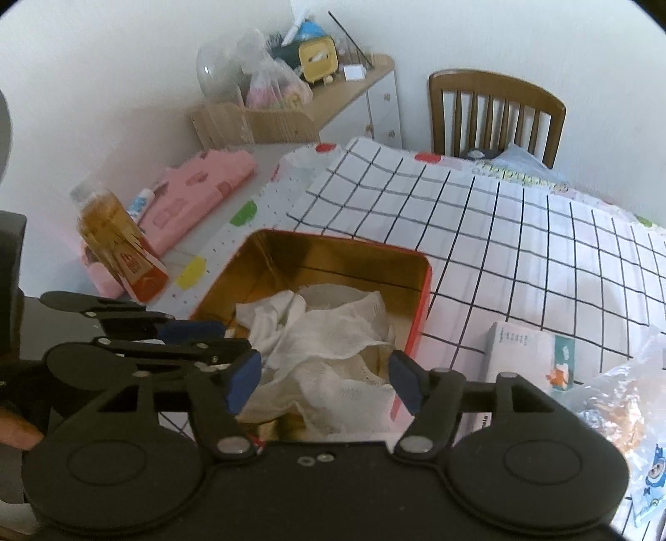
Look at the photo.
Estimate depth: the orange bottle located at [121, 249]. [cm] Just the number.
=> 31.7
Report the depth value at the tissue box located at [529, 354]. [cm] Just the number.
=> 21.5
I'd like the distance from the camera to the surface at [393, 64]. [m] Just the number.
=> 0.858
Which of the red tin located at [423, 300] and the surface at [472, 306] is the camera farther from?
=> surface at [472, 306]
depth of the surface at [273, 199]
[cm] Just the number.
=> 46.1
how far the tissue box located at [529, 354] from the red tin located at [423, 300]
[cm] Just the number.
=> 10.8
